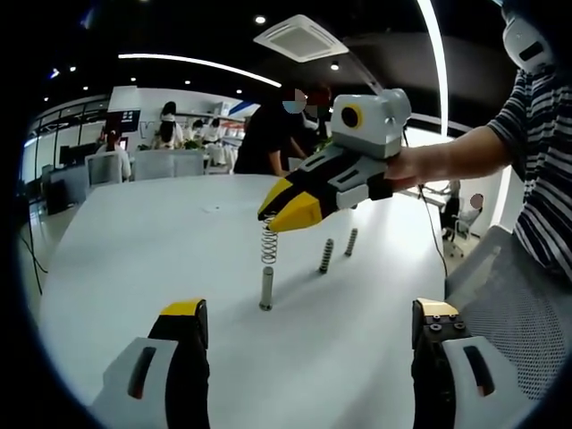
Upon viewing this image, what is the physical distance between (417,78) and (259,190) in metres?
3.548

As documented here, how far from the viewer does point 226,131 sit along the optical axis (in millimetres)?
3878

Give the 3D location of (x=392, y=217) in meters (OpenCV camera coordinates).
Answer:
(0.395, -0.012, 0.765)

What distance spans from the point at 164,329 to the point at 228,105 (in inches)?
216.56

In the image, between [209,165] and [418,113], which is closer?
[209,165]

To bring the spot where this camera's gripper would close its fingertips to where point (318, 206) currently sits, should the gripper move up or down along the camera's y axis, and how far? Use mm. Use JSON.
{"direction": "up", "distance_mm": 70}

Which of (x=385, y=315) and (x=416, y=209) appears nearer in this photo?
(x=385, y=315)

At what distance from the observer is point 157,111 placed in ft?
9.985

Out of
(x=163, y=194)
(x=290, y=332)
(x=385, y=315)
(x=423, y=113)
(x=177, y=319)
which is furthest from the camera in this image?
(x=423, y=113)

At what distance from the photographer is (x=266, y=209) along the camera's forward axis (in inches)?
7.03

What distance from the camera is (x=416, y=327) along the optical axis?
0.077 metres

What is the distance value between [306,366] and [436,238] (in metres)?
0.689

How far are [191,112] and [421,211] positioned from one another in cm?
511.3

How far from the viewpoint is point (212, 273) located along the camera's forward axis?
24.9 centimetres

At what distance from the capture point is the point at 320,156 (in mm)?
210

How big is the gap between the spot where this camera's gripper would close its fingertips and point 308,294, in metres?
0.142

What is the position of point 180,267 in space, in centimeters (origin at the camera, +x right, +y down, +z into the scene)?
(-18.8, 7.3, 23.8)

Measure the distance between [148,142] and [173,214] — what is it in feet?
8.307

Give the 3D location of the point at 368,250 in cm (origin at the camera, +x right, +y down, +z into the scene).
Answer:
(15.2, 7.0, 41.6)

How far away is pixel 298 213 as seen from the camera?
0.536 ft

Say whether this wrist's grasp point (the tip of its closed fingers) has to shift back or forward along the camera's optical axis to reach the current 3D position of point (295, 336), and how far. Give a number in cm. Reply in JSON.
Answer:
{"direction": "forward", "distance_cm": 6.2}

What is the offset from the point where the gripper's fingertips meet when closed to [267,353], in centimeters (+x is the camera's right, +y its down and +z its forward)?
(-3.8, 7.3, 3.5)

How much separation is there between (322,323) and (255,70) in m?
4.547

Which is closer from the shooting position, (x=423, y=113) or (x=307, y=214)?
(x=307, y=214)

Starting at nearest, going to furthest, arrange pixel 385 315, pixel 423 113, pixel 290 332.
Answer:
pixel 290 332, pixel 385 315, pixel 423 113

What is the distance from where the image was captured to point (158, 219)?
367 millimetres

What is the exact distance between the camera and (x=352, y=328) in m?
0.198
